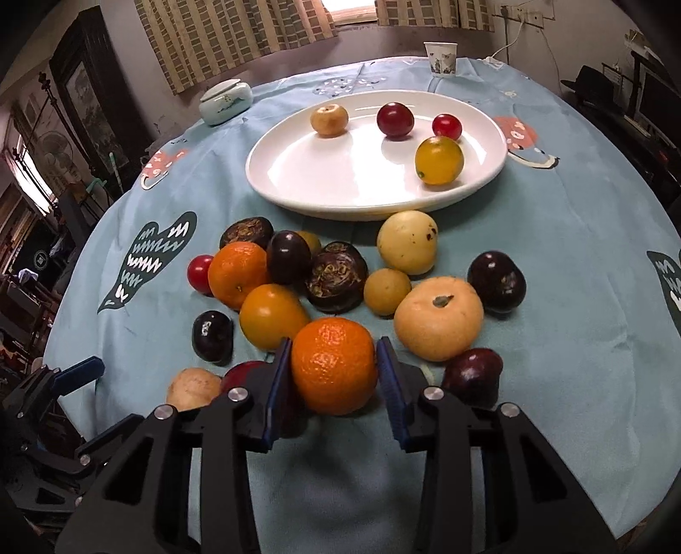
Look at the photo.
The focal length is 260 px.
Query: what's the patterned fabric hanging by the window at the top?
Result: curtains
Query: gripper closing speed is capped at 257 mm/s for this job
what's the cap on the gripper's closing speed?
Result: the gripper's closing speed is capped at 257 mm/s.
Query: what is distance between the white oval plate at x=341, y=192 and pixel x=316, y=301
Reply in plain English.
Result: Taking depth into account, the white oval plate at x=341, y=192 and pixel x=316, y=301 are 109mm apart.
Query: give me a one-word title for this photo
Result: sorting
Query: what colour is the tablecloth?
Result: light blue
